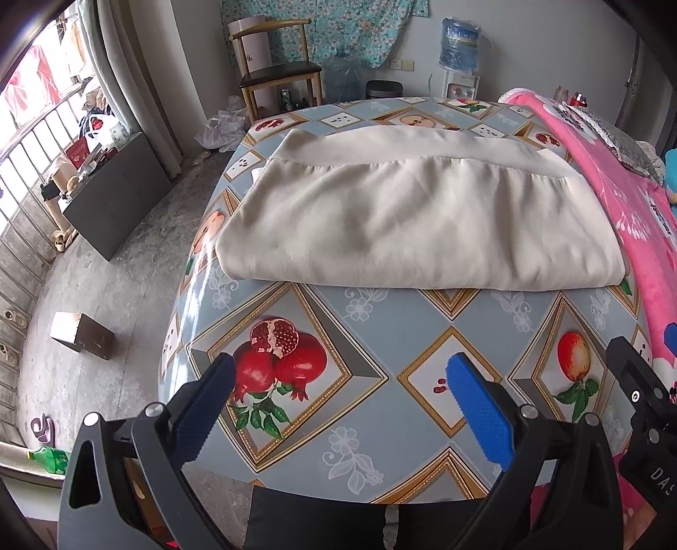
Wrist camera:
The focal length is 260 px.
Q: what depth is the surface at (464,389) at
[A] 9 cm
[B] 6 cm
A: [A]
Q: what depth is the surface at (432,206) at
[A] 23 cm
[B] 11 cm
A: [A]
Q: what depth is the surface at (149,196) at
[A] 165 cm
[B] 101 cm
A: [B]
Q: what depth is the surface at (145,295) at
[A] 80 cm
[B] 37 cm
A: [A]
